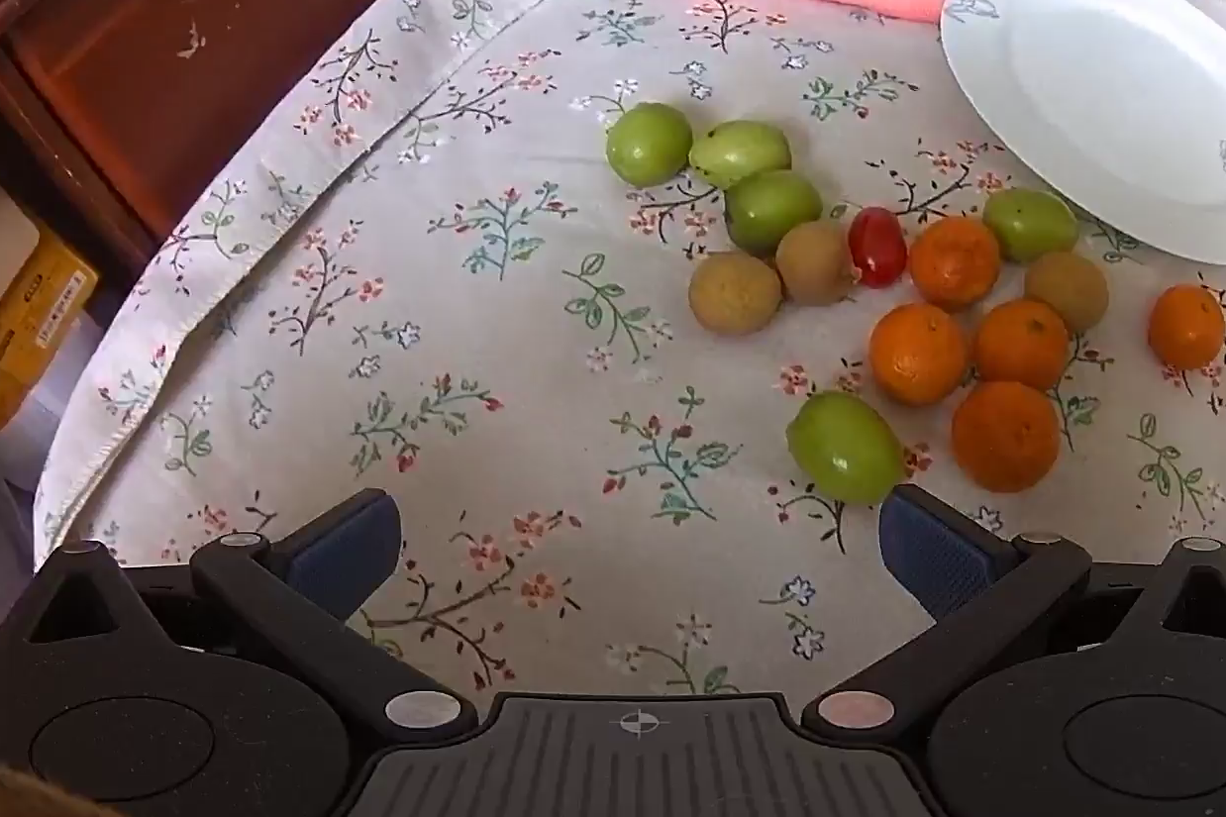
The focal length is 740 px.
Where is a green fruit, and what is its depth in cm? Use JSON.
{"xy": [841, 443], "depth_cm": 19.8}
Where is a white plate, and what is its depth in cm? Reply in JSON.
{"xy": [1105, 80], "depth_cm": 29.2}
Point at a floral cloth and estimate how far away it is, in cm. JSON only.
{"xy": [418, 295], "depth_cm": 27.0}
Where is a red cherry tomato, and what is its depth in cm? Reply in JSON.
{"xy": [879, 251], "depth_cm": 24.0}
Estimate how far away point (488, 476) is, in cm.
22.9
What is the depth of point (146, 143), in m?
0.260
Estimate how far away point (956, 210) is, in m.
0.264
